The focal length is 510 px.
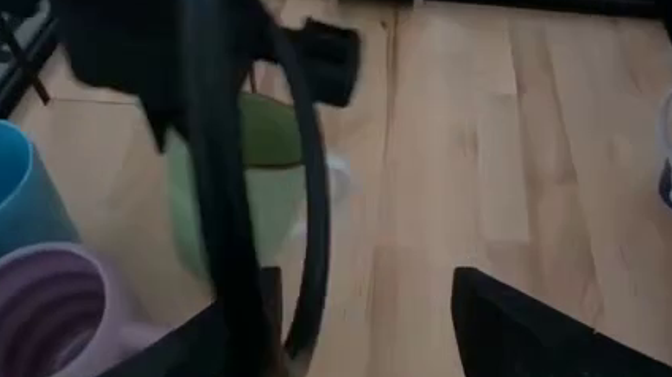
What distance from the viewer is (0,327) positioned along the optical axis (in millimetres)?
259

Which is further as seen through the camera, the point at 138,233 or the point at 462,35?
the point at 462,35

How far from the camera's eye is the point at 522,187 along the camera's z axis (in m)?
0.489

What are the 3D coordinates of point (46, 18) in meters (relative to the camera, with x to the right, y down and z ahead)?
(-0.342, -0.202, 0.604)

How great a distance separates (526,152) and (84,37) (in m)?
0.433

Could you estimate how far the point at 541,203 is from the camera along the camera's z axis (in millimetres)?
478

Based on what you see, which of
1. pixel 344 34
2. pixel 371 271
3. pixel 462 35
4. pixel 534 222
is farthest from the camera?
pixel 462 35

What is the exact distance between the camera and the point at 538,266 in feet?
1.430

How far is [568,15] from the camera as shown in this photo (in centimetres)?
66.5

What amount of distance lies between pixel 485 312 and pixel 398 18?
611 mm

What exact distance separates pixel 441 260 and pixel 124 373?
0.395 meters

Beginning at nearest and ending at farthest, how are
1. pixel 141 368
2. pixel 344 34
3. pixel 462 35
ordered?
pixel 141 368 < pixel 344 34 < pixel 462 35

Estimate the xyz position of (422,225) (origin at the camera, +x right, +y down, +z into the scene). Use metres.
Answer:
(0.077, 0.033, 0.459)

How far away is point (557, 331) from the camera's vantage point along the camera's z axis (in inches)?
2.94

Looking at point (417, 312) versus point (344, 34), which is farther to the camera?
point (417, 312)

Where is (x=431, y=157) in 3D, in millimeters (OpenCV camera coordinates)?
(94, -30, 509)

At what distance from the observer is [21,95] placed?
1.760ft

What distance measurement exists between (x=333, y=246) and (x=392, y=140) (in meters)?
0.139

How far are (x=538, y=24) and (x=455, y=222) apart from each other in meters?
0.335

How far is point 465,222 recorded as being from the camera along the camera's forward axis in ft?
1.518

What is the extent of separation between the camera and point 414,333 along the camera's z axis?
396 millimetres

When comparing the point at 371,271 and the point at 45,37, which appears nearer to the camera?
the point at 371,271

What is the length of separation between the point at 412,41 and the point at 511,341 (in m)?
0.581
